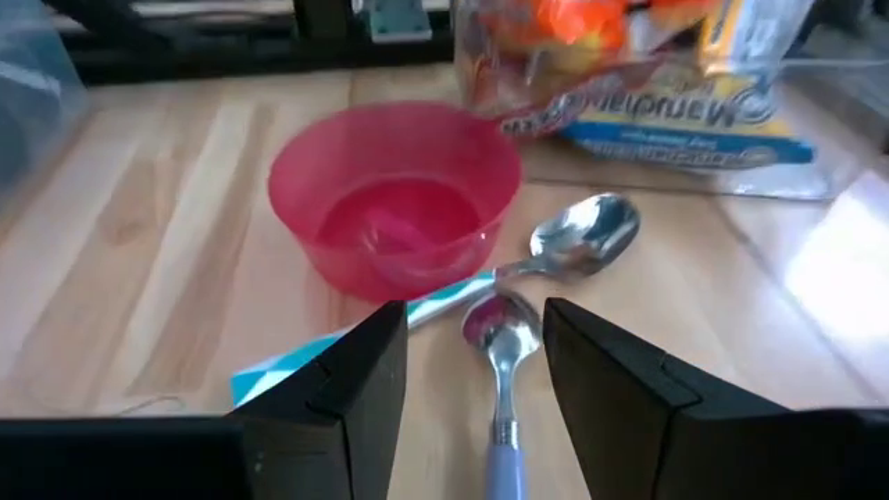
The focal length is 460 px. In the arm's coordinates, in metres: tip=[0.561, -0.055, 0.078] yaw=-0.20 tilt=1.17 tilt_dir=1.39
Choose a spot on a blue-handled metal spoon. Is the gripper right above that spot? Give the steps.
Blue-handled metal spoon: pixel (503, 364)
Going straight down, the gripper lands at: (483, 453)
Gap right in the picture ~ 0.010 m
Gap up in the picture ~ 0.034 m
Picture right, in the arm's axes = (cos(yaw), sin(yaw)) = (cos(-0.20), sin(-0.20)) = (0.980, -0.199)
Picture up, in the arm's axes = (-sin(yaw), cos(yaw)) = (0.199, 0.980)
Move = gap right * picture right + gap up * picture up = 0.010 * (0.980, -0.199) + 0.034 * (0.199, 0.980) = (0.017, 0.031) m
Goal = tip + move = (0.561, -0.055) + (0.017, 0.031) = (0.578, -0.024) m
Length of the move = sqrt(0.017**2 + 0.031**2) = 0.035 m
Lined up (within 0.02 m)? 0.035 >= 0.02, so no
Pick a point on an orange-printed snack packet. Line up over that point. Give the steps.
Orange-printed snack packet: pixel (577, 25)
Going straight down, the gripper lands at: (483, 453)
Gap right in the picture ~ 0.052 m
Gap up in the picture ~ 0.158 m
Picture right, in the arm's axes = (cos(yaw), sin(yaw)) = (cos(-0.20), sin(-0.20)) = (0.980, -0.199)
Picture up, in the arm's axes = (-sin(yaw), cos(yaw)) = (0.199, 0.980)
Move = gap right * picture right + gap up * picture up = 0.052 * (0.980, -0.199) + 0.158 * (0.199, 0.980) = (0.082, 0.144) m
Goal = tip + move = (0.561, -0.055) + (0.082, 0.144) = (0.643, 0.089) m
Length of the move = sqrt(0.082**2 + 0.144**2) = 0.166 m
Lined up before the move (within 0.02 m)? 0.166 >= 0.02, so no
